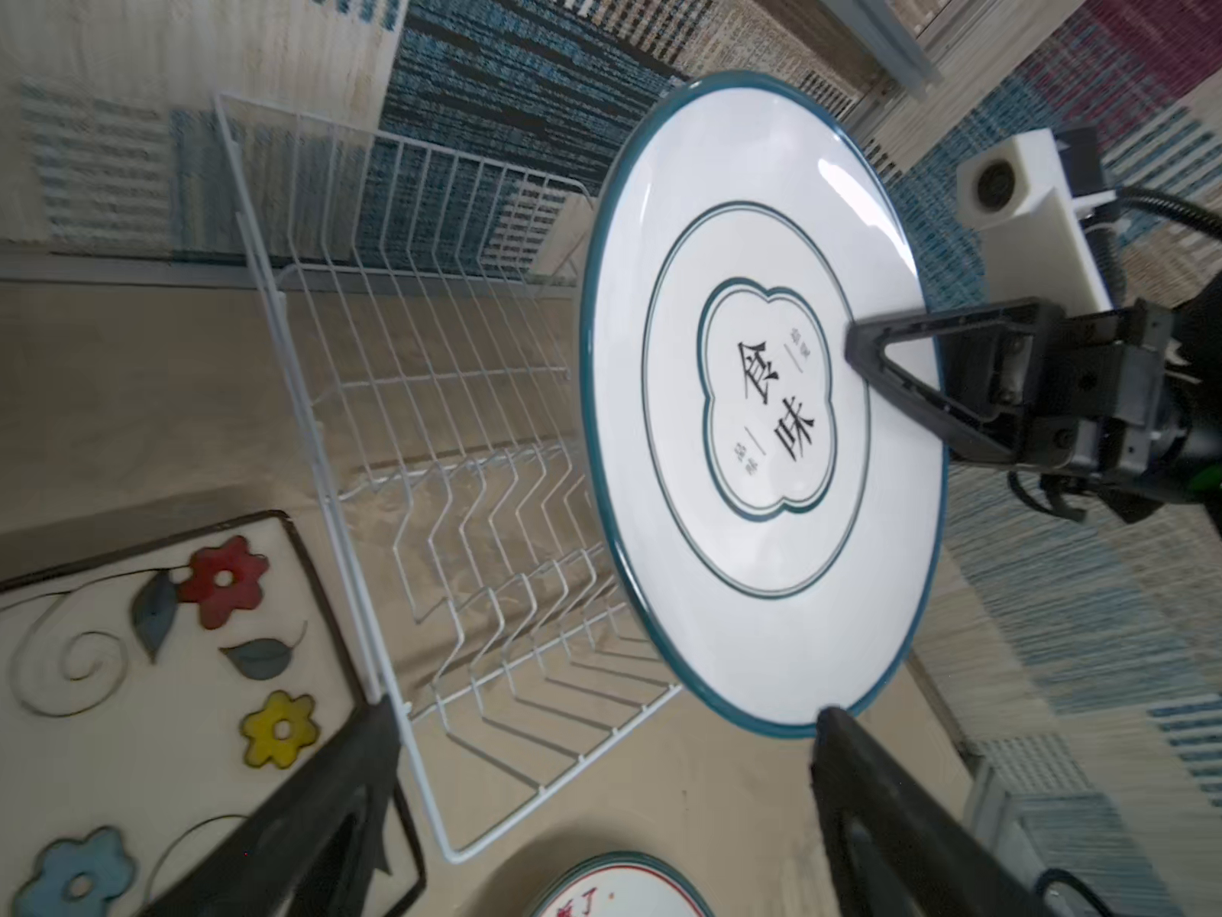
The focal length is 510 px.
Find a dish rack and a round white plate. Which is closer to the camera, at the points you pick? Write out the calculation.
Dish rack: at (415, 246), depth: about 49.8 cm
Round white plate: at (767, 482), depth: about 17.8 cm
Comparison: 17.8 < 49.8
Closer to the camera: round white plate
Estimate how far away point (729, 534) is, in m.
0.16
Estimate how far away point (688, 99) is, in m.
0.15
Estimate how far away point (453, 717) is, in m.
0.34
